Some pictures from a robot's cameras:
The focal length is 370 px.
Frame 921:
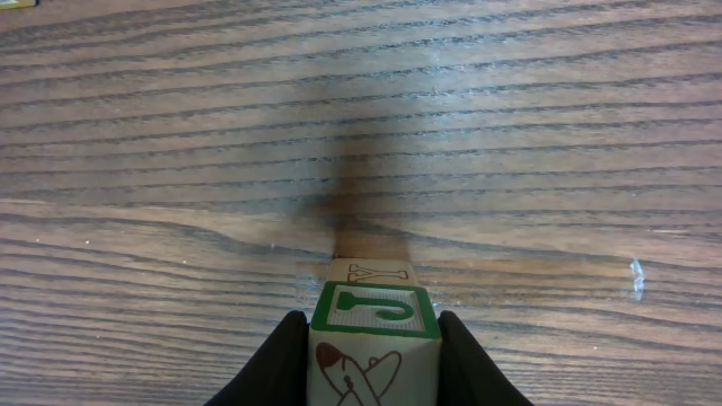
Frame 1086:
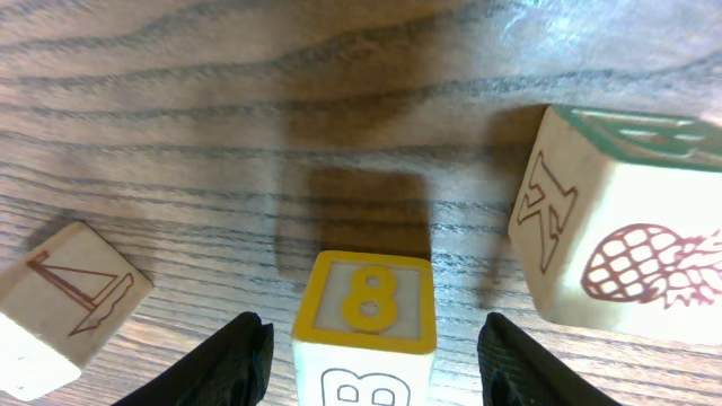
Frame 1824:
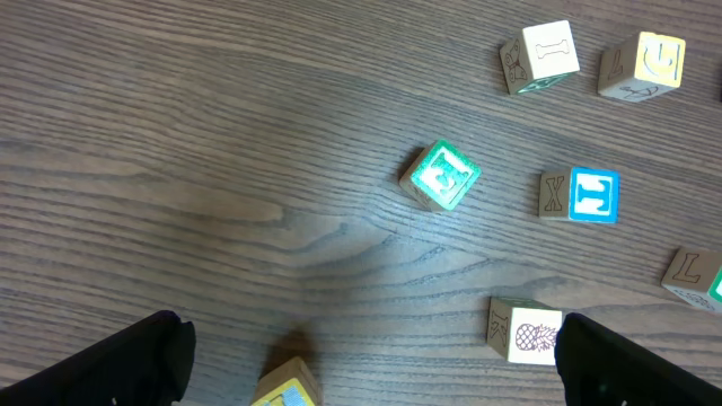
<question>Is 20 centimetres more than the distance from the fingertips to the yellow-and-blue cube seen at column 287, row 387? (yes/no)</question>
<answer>Yes.</answer>
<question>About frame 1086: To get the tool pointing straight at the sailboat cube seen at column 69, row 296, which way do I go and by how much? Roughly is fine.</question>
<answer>7 centimetres to the left, then 1 centimetre up.</answer>
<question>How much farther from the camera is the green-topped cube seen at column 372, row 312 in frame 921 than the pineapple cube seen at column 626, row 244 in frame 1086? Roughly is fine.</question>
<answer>4 centimetres.</answer>
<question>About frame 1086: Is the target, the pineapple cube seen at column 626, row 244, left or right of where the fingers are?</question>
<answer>Right.</answer>
